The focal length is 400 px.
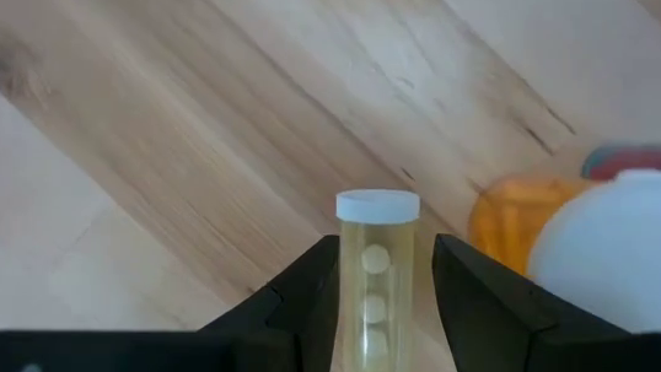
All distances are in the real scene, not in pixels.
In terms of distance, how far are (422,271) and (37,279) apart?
0.469 ft

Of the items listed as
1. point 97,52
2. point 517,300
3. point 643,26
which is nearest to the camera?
point 517,300

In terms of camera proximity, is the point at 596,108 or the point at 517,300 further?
the point at 596,108

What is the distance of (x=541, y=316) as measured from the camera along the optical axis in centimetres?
6.1

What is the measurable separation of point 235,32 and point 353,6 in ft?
0.135

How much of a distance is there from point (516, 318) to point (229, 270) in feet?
0.352

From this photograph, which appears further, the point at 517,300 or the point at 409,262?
the point at 409,262

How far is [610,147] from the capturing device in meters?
0.127

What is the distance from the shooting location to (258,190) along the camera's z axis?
142 mm

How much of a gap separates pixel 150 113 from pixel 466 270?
119 millimetres

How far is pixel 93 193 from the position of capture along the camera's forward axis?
0.487 ft

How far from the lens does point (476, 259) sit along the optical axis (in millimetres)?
86

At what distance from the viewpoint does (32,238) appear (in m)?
0.152

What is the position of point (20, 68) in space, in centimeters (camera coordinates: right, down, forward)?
(-11.1, -4.2, 14.7)

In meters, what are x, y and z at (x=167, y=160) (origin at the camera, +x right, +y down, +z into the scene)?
(-0.058, -0.009, 0.144)

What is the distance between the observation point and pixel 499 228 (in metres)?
0.120

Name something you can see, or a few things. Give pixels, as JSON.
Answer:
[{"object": "yellow-green medicine bottle", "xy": [377, 286]}, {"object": "large white cap", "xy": [641, 257]}, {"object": "orange bottle", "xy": [512, 225]}]

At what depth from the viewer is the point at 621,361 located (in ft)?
0.132
